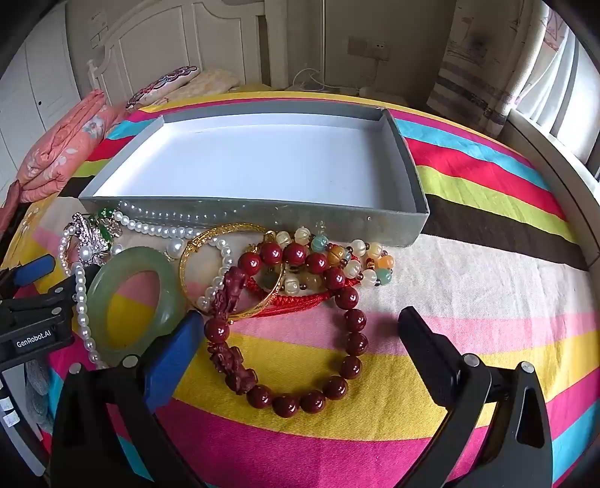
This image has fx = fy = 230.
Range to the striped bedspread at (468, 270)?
129 mm

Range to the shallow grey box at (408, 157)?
149 mm

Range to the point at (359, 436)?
79 mm

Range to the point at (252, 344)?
108 mm

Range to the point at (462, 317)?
110 mm

